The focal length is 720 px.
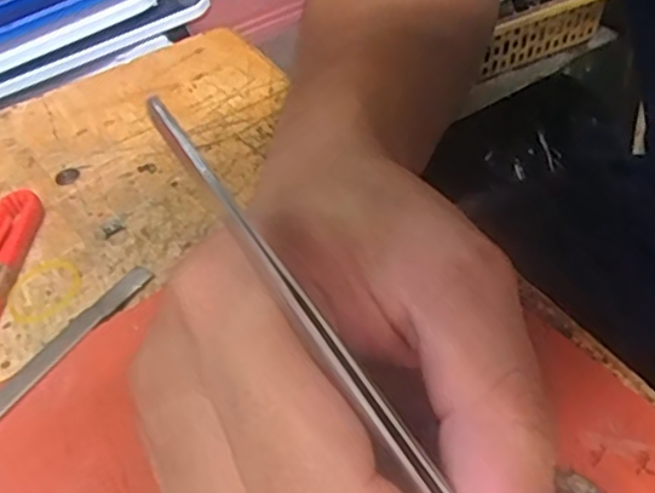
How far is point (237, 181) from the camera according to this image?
0.308 m

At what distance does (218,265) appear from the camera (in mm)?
139

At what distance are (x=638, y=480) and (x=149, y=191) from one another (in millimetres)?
214

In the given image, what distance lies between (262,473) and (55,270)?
190mm

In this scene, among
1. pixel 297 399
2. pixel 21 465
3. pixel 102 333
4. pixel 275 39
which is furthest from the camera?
pixel 275 39

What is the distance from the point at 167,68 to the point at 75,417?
0.685ft

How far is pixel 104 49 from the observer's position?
399 mm

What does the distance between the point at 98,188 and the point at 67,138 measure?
0.048 m

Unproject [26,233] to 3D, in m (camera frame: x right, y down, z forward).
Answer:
(-0.122, -0.006, 0.296)

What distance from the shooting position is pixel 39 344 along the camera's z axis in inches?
10.25

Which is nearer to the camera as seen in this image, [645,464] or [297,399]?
[297,399]

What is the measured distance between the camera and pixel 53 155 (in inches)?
13.26

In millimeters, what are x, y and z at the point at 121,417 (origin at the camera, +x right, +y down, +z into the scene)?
(-62, 51, 226)

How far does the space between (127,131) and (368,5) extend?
0.135m

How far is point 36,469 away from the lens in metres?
0.219

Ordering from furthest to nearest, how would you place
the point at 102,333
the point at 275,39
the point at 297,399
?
the point at 275,39
the point at 102,333
the point at 297,399

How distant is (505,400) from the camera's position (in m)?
0.137

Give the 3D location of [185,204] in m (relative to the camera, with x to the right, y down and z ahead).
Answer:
(-0.059, -0.018, 0.302)

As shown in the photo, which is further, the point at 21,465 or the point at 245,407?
the point at 21,465

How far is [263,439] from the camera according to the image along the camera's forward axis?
0.123 meters

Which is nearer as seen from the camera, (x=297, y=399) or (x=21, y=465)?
(x=297, y=399)

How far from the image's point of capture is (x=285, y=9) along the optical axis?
1.525ft

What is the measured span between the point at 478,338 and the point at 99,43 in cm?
32.4
